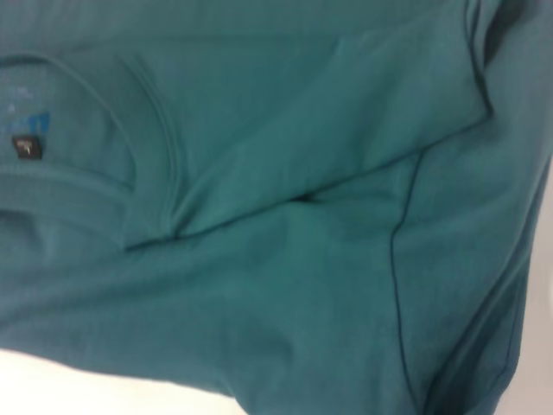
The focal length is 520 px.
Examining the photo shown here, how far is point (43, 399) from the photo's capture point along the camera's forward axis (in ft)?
0.943

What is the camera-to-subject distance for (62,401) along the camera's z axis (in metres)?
0.283
